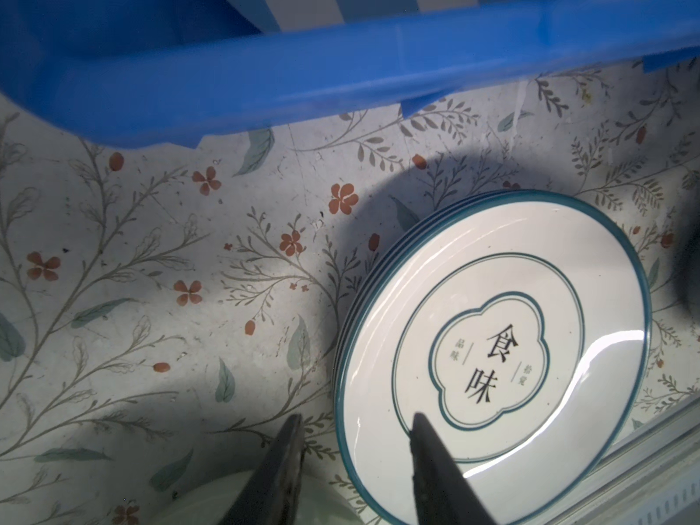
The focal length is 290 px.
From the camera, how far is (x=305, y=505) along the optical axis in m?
0.141

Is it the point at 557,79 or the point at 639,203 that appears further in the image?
the point at 639,203

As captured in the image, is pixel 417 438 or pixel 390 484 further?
pixel 390 484

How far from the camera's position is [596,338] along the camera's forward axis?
19.1cm

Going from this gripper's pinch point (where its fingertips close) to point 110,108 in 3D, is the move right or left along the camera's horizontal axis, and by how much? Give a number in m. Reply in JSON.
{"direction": "left", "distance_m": 0.043}

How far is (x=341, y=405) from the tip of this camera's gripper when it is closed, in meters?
0.054

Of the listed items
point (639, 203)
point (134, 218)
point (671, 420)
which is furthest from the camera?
point (671, 420)

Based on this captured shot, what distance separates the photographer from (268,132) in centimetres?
14.8

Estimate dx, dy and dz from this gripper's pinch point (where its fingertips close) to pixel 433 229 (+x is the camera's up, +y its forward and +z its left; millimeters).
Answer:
(66, 44, -39)

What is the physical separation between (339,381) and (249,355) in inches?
2.31

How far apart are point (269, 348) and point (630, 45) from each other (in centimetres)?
18.0

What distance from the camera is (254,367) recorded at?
0.171 meters

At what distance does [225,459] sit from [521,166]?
24.6 cm

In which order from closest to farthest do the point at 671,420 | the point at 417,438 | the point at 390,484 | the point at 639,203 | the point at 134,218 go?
1. the point at 417,438
2. the point at 134,218
3. the point at 390,484
4. the point at 639,203
5. the point at 671,420

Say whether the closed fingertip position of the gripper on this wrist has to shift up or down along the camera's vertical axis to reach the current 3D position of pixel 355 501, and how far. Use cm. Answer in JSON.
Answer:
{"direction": "down", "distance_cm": 10.6}

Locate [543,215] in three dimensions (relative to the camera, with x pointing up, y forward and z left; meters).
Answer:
(0.023, 0.152, -0.101)

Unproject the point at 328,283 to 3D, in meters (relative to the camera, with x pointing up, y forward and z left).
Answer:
(-0.011, 0.170, 0.012)

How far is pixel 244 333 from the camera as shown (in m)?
0.166

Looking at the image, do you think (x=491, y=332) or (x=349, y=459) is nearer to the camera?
(x=349, y=459)

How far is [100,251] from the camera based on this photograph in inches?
5.65

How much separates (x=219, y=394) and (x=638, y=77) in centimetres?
31.3

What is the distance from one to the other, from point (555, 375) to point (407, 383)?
0.108 m

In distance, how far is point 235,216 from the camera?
0.152m

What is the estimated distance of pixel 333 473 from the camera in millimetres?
199

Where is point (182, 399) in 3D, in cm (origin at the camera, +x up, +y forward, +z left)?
(-7.2, 16.7, 9.4)

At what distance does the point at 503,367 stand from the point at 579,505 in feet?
0.631

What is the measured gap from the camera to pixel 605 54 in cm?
7.2
